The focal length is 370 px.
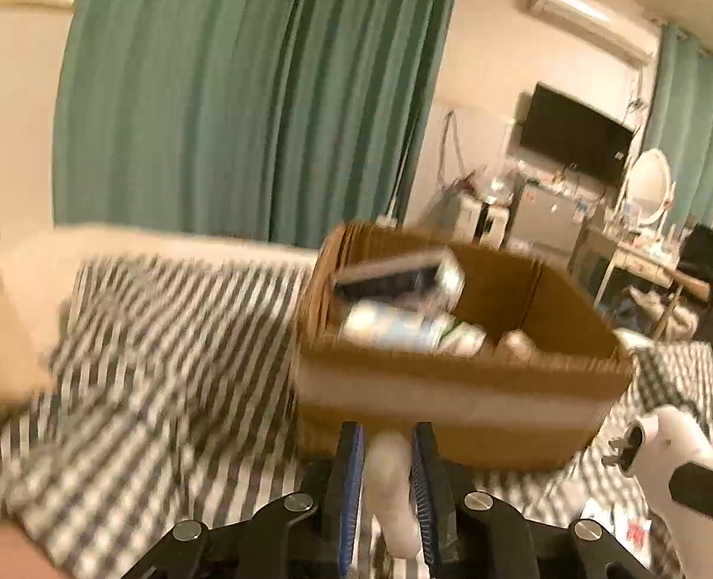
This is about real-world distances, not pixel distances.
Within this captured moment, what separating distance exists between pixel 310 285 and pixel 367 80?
6.837 ft

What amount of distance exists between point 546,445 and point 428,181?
1.986 m

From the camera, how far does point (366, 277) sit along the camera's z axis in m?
0.336

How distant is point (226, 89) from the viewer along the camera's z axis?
4.616 feet

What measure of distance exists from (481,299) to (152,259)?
457mm

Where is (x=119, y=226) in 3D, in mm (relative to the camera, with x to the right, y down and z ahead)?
(-762, -229, 987)

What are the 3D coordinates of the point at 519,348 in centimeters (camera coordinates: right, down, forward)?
(16.5, 5.6, 34.0)

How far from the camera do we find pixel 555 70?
166.7cm

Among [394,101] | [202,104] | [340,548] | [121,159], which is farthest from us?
[394,101]

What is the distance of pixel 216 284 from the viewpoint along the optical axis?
0.487 meters

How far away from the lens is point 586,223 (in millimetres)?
1914

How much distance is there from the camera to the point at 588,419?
24.7 centimetres

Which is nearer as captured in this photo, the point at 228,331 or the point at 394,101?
the point at 228,331

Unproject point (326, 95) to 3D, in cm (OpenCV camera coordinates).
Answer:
(-19.4, -117.4, 197.1)

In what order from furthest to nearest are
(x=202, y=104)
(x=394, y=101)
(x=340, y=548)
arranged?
1. (x=394, y=101)
2. (x=202, y=104)
3. (x=340, y=548)

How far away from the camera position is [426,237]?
41.9cm

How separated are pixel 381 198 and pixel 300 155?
56.8cm

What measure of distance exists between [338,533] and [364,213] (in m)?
2.222

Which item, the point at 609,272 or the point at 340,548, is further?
the point at 609,272

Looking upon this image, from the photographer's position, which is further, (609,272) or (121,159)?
(609,272)

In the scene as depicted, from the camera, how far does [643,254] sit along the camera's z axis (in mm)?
1570

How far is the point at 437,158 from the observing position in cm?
201.2

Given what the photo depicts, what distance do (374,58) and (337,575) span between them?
232.8cm
